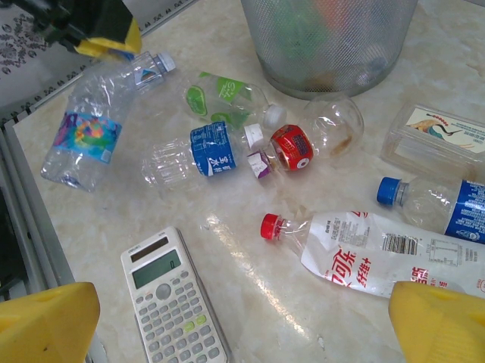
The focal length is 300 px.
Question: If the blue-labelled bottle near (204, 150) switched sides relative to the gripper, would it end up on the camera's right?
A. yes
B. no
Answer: A.

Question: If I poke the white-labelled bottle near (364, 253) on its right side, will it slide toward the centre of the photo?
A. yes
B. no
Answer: A.

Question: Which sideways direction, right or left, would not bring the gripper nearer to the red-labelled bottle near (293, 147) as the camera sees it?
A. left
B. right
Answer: A.

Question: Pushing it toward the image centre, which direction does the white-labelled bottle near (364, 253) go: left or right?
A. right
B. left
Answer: B.

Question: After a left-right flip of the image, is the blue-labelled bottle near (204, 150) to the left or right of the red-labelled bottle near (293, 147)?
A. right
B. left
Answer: A.

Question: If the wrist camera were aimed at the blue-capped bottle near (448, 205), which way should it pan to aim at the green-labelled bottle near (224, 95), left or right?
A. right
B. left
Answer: B.

